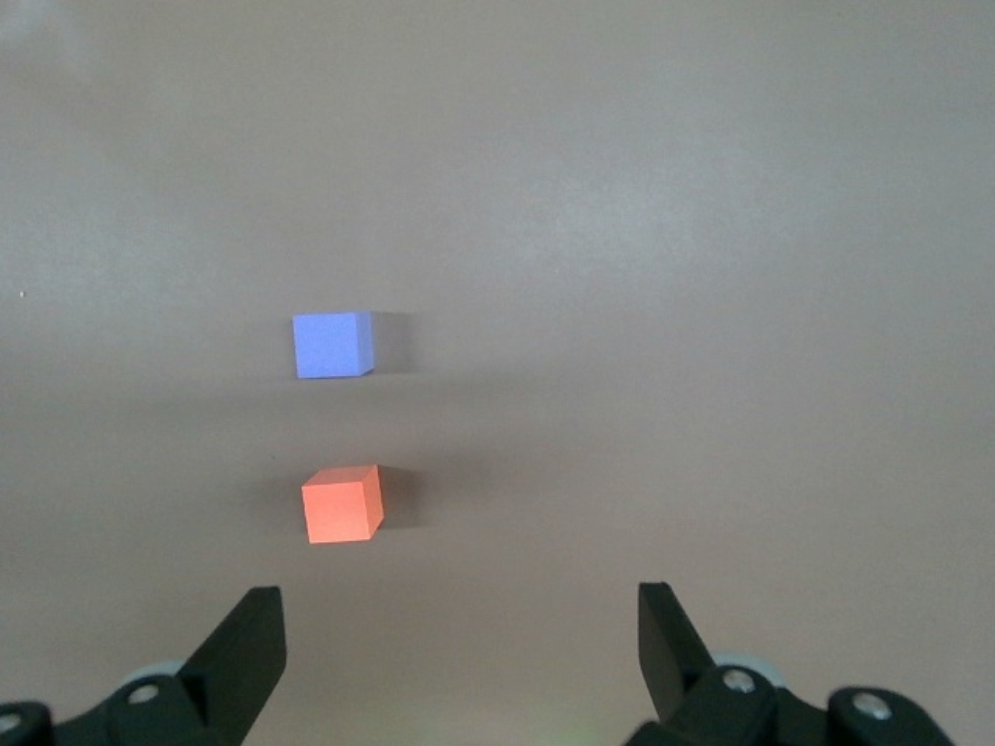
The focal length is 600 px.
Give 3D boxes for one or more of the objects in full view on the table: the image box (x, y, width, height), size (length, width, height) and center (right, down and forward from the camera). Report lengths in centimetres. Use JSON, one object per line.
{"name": "blue cube", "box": [292, 311, 83, 68], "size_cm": [6.7, 6.1, 6.5], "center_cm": [-15.5, -3.0, 59.5]}
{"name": "orange cube", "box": [302, 465, 82, 79], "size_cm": [7.2, 6.7, 6.1], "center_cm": [-15.2, 12.9, 62.0]}

